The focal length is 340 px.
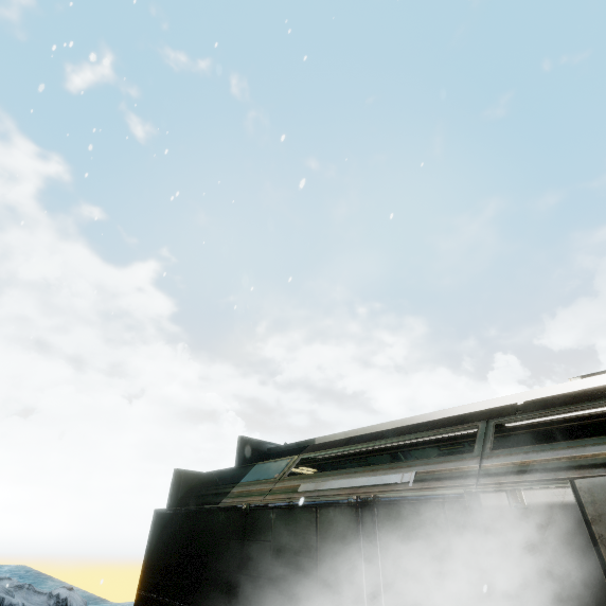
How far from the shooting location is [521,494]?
315cm

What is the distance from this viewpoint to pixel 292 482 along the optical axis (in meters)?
5.66

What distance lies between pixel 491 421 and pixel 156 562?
696 centimetres

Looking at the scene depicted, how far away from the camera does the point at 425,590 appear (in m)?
3.16

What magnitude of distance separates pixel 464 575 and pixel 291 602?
2.33 meters

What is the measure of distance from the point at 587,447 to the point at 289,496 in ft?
13.0

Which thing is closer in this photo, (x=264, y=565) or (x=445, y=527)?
(x=445, y=527)

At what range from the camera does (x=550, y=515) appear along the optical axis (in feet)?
9.64

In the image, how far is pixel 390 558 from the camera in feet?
11.5

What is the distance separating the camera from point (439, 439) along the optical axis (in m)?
5.30

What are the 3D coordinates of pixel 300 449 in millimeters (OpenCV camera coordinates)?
(-92, 3939, 8796)

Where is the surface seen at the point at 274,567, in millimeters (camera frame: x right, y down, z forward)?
(-396, 3660, 4486)

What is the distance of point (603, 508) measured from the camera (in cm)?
247

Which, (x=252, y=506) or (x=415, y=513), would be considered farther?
(x=252, y=506)

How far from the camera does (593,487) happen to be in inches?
100

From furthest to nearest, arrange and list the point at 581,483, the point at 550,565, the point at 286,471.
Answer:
the point at 286,471, the point at 550,565, the point at 581,483

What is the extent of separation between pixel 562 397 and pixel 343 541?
4050 millimetres

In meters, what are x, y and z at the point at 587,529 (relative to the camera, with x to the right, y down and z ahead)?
(2.10, 1.69, 2.51)

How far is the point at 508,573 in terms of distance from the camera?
2.99 m

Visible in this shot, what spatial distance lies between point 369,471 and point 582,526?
8.18 ft

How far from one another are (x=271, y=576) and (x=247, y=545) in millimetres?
704

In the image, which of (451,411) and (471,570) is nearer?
(471,570)

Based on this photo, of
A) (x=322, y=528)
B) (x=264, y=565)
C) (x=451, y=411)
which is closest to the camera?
(x=322, y=528)
